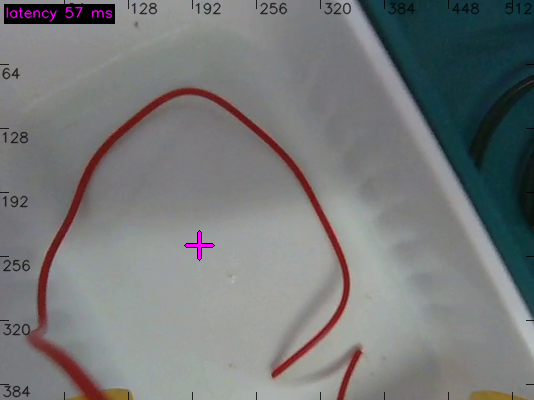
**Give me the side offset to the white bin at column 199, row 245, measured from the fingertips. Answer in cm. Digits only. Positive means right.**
-4.6

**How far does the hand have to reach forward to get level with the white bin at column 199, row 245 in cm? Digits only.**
9.6

